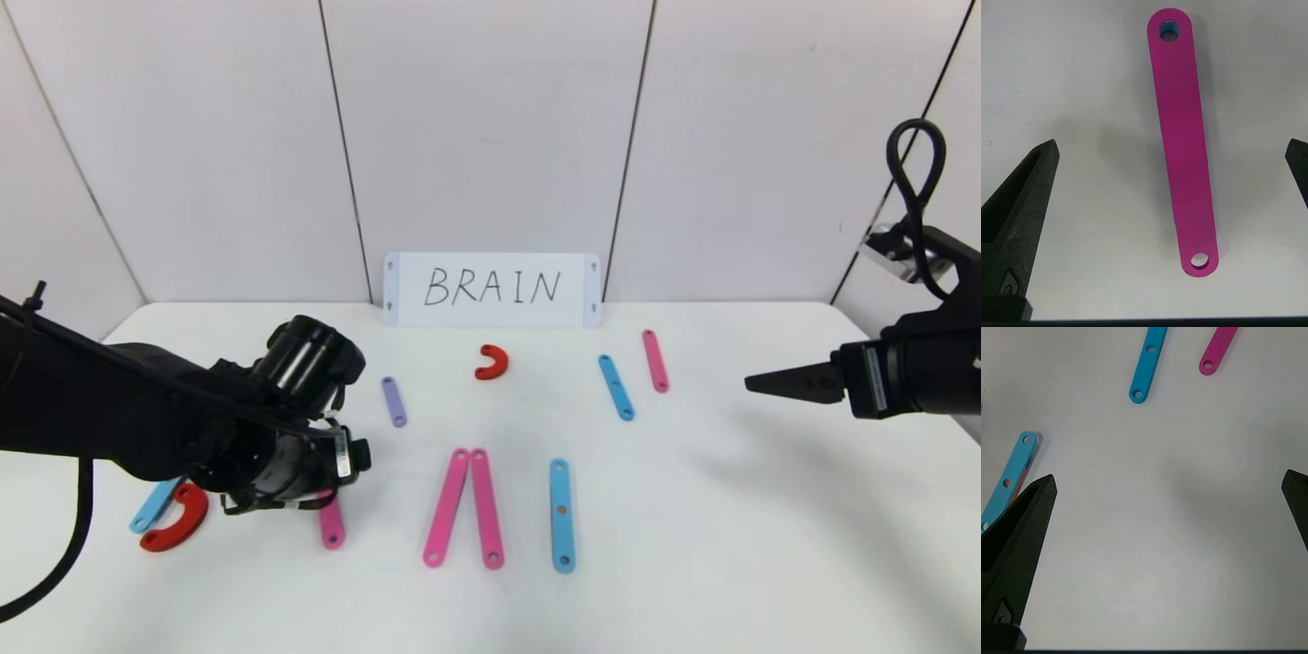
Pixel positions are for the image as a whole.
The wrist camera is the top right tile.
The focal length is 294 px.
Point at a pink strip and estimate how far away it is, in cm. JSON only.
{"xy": [1183, 141], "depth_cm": 13.8}
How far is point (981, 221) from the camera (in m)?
0.080
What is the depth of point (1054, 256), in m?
0.159
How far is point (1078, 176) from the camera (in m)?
0.150
